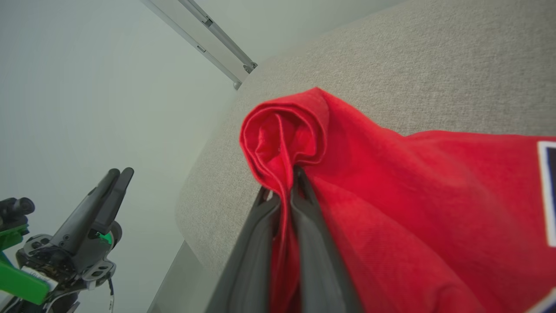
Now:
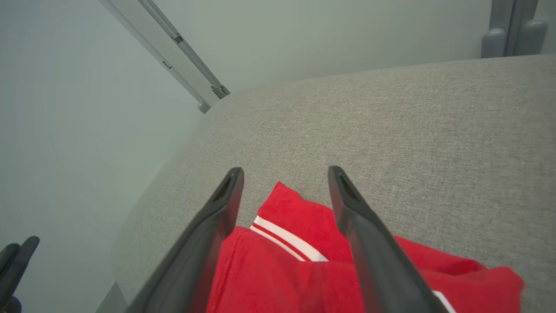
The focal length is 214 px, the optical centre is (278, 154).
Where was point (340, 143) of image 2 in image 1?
[369, 77]
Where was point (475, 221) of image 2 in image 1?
[511, 109]
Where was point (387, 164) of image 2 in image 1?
[417, 83]
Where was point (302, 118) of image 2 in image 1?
[329, 67]
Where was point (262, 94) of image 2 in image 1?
[289, 58]
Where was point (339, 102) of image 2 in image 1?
[366, 42]
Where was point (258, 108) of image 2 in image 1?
[287, 71]
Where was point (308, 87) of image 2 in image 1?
[334, 39]
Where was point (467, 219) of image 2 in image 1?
[502, 109]
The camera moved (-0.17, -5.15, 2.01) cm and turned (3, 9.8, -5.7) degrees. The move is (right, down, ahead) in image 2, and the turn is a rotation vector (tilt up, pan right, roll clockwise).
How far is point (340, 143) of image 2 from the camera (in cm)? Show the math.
Match in image 1: (369, 77)
Lens distortion: small
With the camera's turn undone = (369, 77) rotated by (-3, -9.8, 5.7) degrees = (333, 100)
Disparity in y = 100 - 143 = -43 px
Pixels from centre = 100 - 154 = -54 px
Depth = (focal length * move down - pixels from centre * move ahead) / disparity = (214 * (-5.15) - (-54) * 2.01) / (-43) = (-1102.1 - (-108.54)) / (-43) = -993.56 / (-43) = 23.1 cm
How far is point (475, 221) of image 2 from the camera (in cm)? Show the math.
Match in image 1: (511, 109)
Lens distortion: too large to triangulate
Depth ~ 13.5 cm
